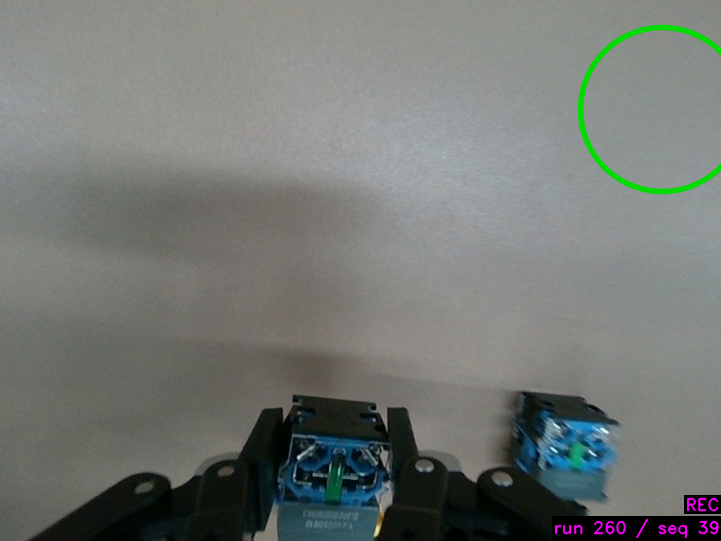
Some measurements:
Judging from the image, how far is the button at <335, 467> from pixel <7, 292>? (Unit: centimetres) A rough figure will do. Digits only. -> 16
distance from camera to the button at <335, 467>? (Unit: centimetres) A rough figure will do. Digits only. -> 13
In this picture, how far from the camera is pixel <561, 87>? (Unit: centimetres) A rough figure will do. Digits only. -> 18
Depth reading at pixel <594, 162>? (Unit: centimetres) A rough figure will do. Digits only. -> 19
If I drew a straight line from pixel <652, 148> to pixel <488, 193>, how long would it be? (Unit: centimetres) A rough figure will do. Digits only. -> 7
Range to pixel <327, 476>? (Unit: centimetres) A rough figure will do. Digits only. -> 13
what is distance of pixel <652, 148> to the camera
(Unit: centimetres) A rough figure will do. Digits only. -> 19
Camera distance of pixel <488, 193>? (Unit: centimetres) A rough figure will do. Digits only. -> 19
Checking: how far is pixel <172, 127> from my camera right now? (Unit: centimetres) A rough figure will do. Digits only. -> 17
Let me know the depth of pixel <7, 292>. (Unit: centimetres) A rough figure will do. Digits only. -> 18
